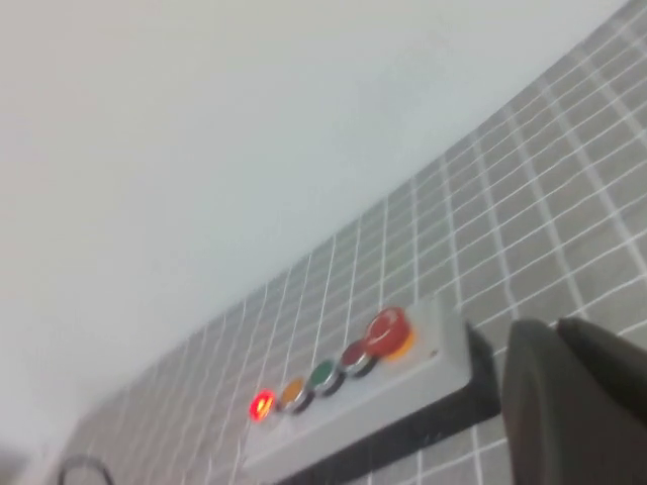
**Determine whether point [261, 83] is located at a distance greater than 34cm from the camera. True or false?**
true

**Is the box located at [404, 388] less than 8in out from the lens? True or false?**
false

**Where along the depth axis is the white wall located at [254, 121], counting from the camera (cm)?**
73.5cm, roughly.

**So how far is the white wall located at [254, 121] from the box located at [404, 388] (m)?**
Approximately 0.429m.

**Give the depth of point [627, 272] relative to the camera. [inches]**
Estimated at 16.2in.

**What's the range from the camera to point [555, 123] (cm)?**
Depth: 60.5cm.

